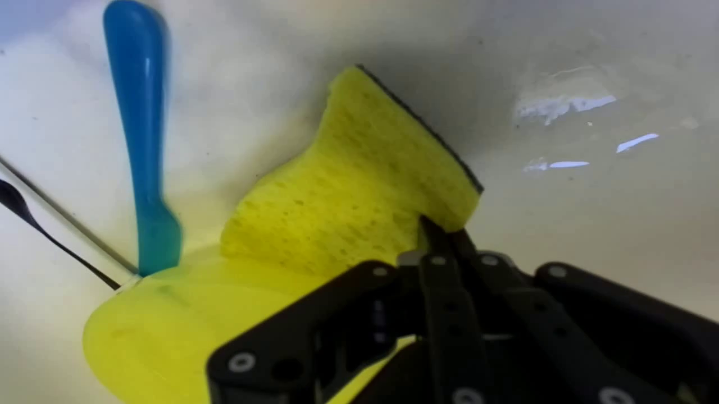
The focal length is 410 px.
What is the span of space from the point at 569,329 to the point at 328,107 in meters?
0.11

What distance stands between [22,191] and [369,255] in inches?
6.92

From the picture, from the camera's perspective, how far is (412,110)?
18.0 centimetres

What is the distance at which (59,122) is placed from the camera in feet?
0.62

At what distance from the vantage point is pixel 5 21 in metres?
0.17

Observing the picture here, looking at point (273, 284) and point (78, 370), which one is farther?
point (78, 370)

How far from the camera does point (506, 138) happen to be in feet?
0.61

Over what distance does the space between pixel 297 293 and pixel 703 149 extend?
0.640ft

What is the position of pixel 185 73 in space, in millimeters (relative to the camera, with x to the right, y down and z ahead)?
(-75, -56, 176)

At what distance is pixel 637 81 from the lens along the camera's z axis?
169 mm

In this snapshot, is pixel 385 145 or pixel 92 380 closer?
pixel 385 145

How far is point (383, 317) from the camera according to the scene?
0.396ft

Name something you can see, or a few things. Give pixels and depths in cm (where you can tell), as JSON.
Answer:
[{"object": "yellow plate", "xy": [163, 336]}, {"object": "yellow sponge", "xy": [349, 184], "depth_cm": 17.2}, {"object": "blue utensil", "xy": [140, 112], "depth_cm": 18.2}]

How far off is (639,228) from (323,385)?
0.18 m

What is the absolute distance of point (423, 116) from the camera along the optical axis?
181mm

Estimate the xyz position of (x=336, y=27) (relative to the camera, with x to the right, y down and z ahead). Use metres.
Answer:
(-0.010, -0.070, 0.163)

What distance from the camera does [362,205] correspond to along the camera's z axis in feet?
0.57
